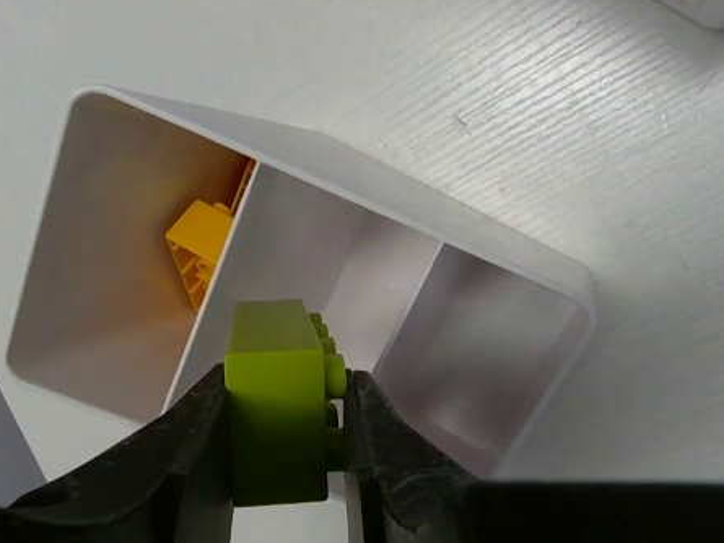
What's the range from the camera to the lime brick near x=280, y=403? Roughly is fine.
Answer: about 12 centimetres
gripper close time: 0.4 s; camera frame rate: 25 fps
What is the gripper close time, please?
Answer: 0.4 s
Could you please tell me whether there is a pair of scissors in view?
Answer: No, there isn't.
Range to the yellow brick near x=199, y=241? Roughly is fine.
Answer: about 22 centimetres
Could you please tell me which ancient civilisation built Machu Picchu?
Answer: Machu Picchu was built by the Inca civilisation.
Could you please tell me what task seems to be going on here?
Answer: Sorting toy bricks by colour
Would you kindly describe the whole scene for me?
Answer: A dark gripper is holding a lime green toy brick over a white container divided into three compartments. Yellow pieces lie in one compartment, while the others look empty. The container sits on a pale surface with a wood-grain texture.
